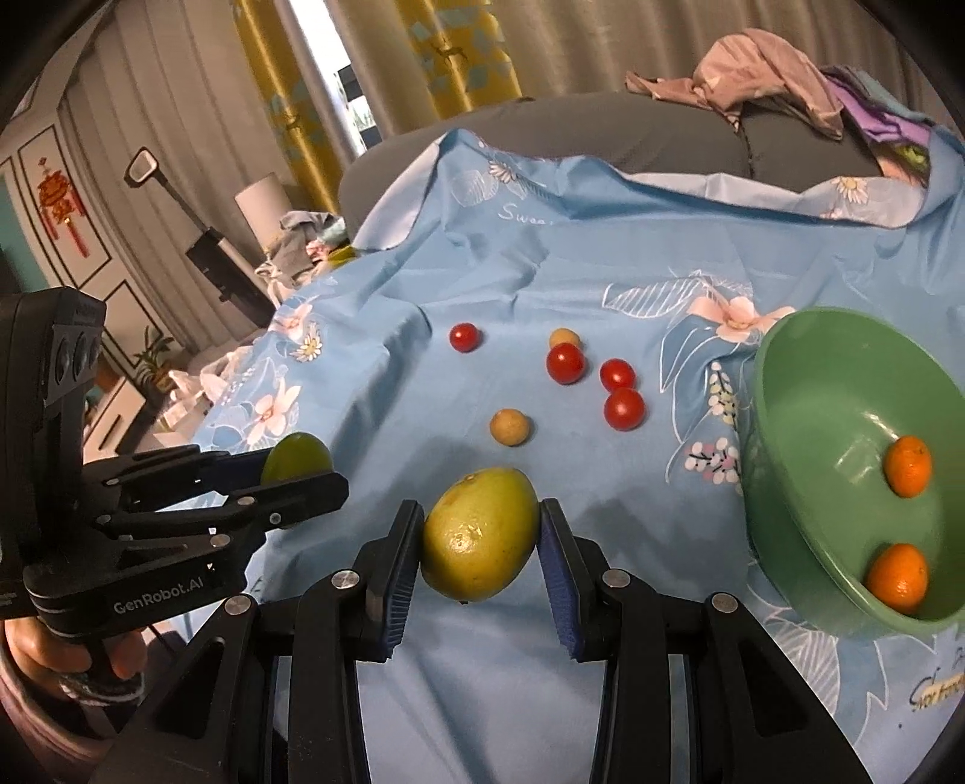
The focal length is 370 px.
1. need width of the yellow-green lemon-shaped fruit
3.3 cm
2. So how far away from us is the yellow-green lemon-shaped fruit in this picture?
10.0 cm
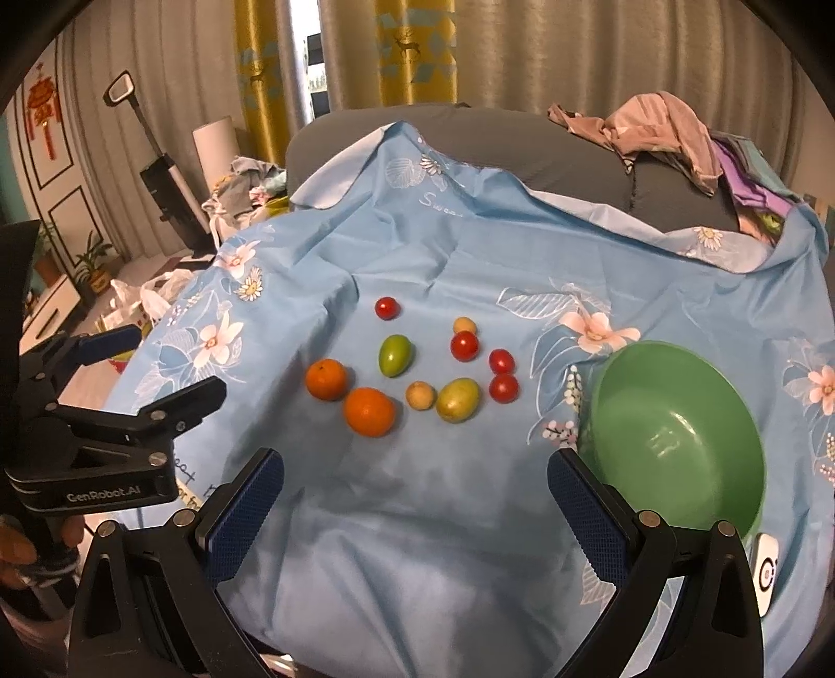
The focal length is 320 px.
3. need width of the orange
4.7 cm
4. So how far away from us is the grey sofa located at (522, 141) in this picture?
49.5 cm
